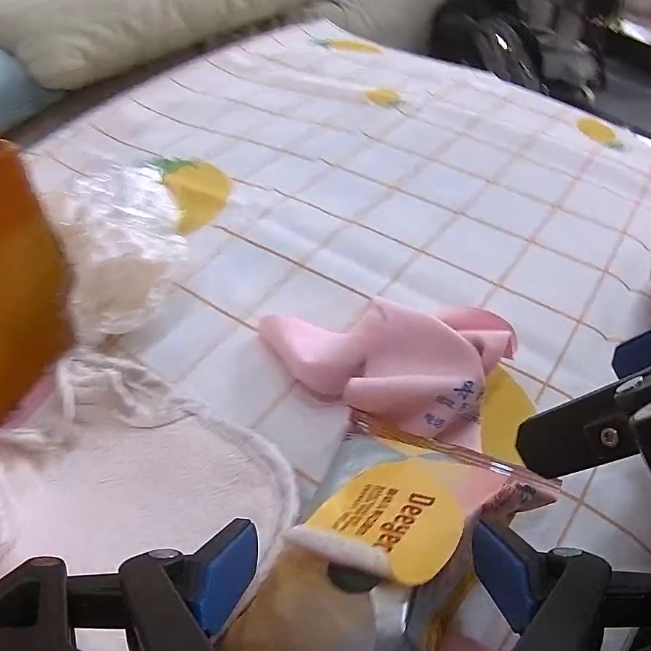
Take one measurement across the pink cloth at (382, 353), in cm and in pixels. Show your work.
Actual span ~ 4.8 cm
Edge pixels: (368, 413), (395, 303)
Span in the image = sqrt((395 - 368)**2 + (413 - 303)**2) = 113 px
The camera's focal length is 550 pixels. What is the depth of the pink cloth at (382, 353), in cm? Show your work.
Distance from the camera = focal length * actual span / span in the image = 550 * 4.8 / 113 = 23.4 cm
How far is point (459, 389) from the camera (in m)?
0.209
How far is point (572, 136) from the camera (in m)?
0.392
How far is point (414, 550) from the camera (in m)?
0.138
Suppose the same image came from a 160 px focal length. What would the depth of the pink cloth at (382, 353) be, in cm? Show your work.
Distance from the camera = focal length * actual span / span in the image = 160 * 4.8 / 113 = 6.8 cm
